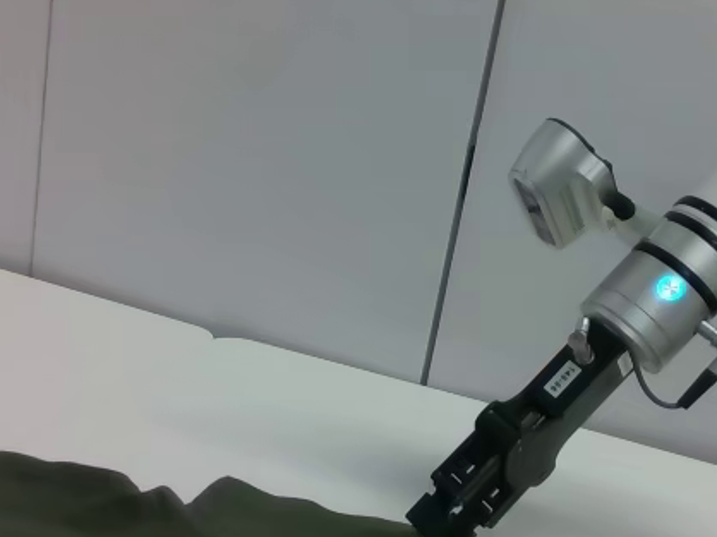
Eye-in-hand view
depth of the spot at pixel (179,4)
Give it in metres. Approximately 0.85 m.
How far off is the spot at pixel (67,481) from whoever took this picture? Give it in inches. Approximately 23 in.
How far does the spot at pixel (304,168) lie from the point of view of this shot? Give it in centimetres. Approximately 84 cm.
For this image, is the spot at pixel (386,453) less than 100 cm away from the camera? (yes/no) Yes.
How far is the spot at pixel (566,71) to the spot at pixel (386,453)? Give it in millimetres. Approximately 305 mm.
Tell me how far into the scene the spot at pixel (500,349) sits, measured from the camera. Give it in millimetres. Approximately 821 mm.
